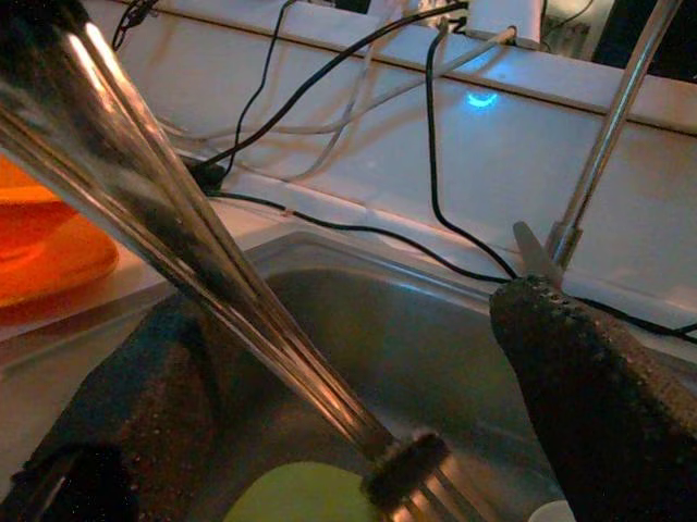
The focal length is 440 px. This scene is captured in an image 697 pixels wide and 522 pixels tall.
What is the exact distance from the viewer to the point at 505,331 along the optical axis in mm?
94

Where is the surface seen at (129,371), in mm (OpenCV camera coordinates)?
(-32, 17, 63)

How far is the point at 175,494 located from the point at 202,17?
1.883ft

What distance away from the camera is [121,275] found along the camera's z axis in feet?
0.908

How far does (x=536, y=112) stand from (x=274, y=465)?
422mm

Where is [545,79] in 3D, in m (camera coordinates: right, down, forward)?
(0.190, -0.170, 0.416)

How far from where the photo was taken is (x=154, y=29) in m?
0.546

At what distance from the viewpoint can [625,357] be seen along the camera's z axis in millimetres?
66

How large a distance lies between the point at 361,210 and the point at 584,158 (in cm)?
24.1

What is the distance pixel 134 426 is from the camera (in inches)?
2.20

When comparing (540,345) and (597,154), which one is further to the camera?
(597,154)

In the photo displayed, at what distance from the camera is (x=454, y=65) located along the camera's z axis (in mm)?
419

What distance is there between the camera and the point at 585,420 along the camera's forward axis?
69 millimetres

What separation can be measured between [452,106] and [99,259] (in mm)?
367

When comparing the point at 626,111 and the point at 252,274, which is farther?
the point at 626,111

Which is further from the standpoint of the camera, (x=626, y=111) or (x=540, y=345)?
(x=626, y=111)

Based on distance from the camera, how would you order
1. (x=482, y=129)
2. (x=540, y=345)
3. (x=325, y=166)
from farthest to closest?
(x=325, y=166)
(x=482, y=129)
(x=540, y=345)

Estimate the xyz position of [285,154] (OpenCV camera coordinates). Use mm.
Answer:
(-77, -124, 534)

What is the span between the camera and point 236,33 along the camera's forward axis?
51.0 centimetres

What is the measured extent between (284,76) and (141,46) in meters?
0.212

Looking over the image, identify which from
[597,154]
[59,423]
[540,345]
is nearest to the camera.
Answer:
[59,423]

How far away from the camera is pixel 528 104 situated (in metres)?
0.441

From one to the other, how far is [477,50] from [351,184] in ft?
0.643
